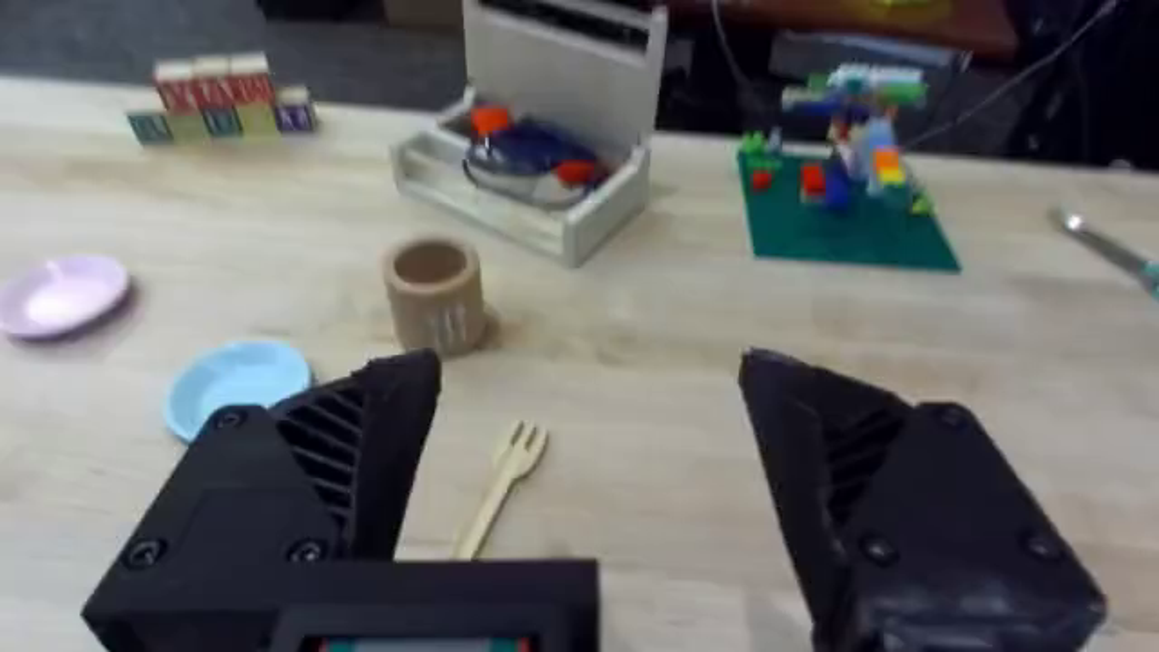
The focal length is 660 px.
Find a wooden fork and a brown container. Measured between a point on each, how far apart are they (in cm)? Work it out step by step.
Wooden fork: at (502, 480), depth ≈ 36.3 cm
Brown container: at (431, 296), depth ≈ 39.3 cm
Difference across the image ≈ 11.2 cm
Depth difference = 39.3 − 36.3 = 3.0 cm
Total distance = √(difference across the image² + depth difference²) = √(11.2² + 3.0²) = 11.6 cm
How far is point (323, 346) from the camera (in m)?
0.435
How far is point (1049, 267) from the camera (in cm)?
52.0
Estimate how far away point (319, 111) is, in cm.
66.0
